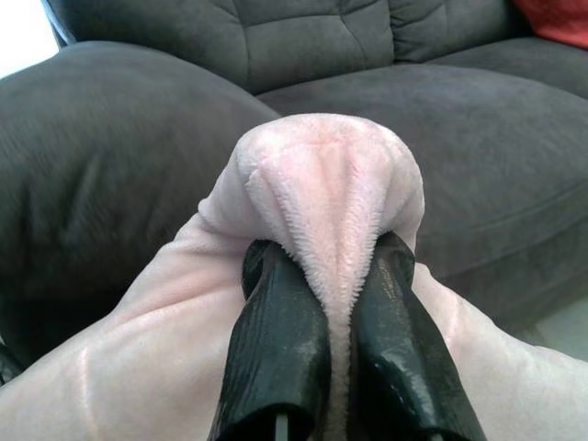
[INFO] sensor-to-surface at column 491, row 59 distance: 76.9 centimeters
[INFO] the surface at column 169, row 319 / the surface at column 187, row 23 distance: 65.2 centimeters
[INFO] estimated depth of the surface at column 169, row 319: 11.1 centimeters
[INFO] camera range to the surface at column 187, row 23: 63.4 centimeters
